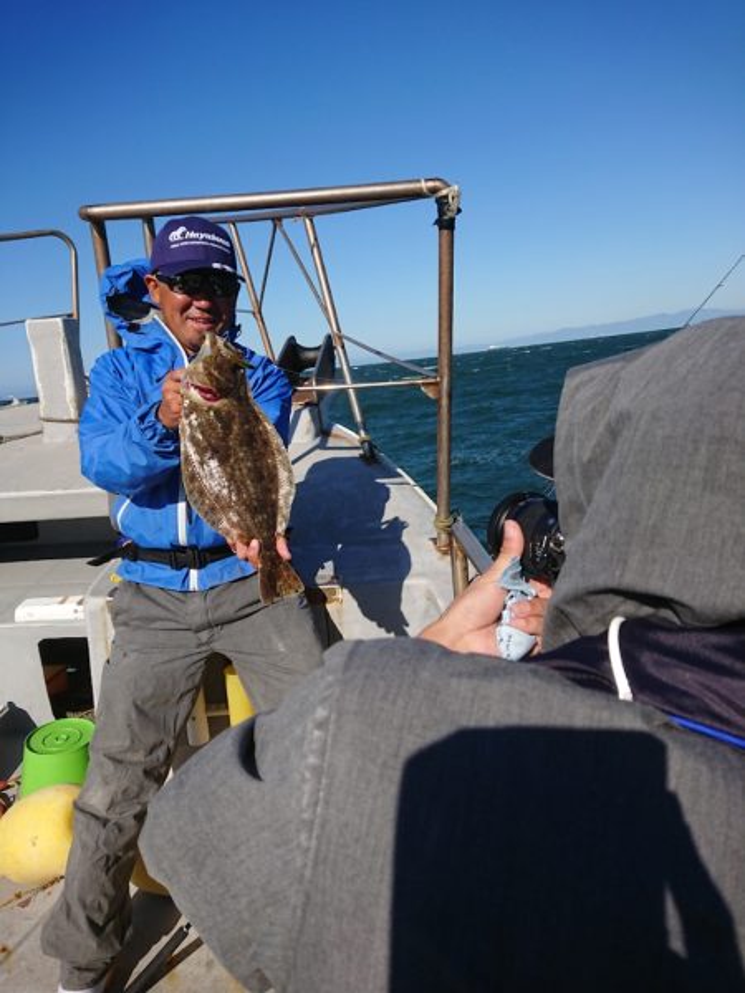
The length of the sunglasses at (202, 283) is about 0.6 feet.
Comparing the plastic bucket at (55, 753) and the gray pants at (151, 738), the more distant object is the plastic bucket.
